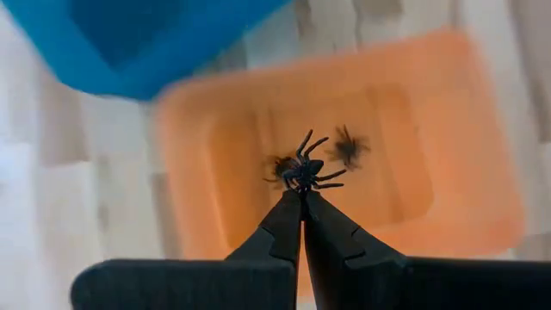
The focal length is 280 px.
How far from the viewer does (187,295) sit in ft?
0.116

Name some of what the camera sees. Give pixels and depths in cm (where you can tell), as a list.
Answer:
- orange bin (466,172): 21.9 cm
- black spider (306,169)

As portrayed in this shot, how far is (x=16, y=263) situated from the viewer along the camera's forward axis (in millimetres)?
203

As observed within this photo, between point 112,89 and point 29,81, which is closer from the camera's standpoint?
point 112,89

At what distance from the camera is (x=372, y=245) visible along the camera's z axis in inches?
2.56

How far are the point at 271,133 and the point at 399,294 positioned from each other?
7.11 inches

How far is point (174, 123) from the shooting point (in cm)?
21.2

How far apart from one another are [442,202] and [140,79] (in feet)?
0.776

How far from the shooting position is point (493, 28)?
0.225 metres

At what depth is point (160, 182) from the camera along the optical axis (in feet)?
0.689

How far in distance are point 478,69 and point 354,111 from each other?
10.9 cm

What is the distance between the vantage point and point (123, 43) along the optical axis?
8.34 inches

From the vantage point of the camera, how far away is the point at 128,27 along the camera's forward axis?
21.4 centimetres

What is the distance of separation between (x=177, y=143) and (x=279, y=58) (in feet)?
0.335

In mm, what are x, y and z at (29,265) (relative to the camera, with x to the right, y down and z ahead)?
(-182, 80, 203)

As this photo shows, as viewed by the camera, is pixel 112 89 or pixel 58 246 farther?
pixel 58 246

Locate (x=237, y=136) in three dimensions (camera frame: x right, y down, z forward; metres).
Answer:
(-0.031, -0.016, 0.213)

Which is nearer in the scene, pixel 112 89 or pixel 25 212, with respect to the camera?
pixel 112 89
